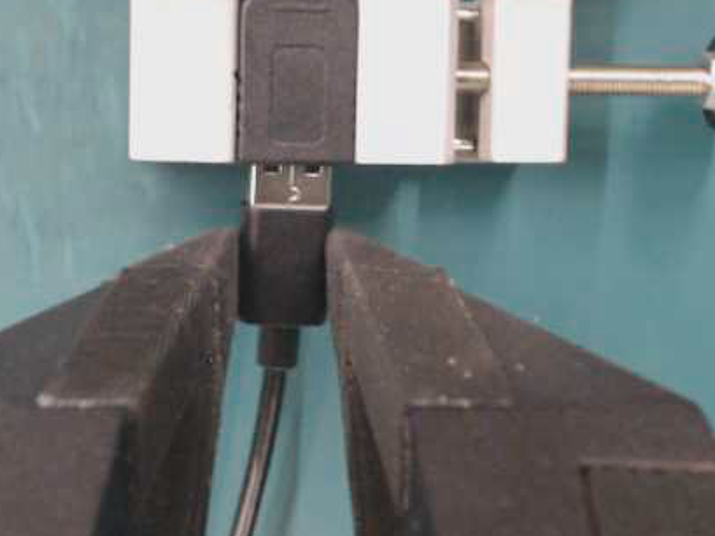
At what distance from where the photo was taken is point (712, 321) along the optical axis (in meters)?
0.241

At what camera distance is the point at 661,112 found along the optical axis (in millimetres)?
230

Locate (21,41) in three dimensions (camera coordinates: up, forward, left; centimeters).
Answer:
(4.2, 20.6, 6.2)

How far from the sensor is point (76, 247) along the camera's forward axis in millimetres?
212

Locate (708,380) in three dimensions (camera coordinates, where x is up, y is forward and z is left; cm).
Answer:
(-2.4, 24.2, -7.3)

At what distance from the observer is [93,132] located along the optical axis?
0.210 meters

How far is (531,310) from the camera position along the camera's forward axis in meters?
0.230

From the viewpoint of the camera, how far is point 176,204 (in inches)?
8.41

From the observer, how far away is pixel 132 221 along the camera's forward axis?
0.698 feet

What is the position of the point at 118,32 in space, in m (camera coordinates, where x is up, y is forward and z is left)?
(0.044, 0.208, 0.044)

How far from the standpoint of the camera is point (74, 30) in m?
0.207

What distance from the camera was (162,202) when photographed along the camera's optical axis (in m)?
0.213
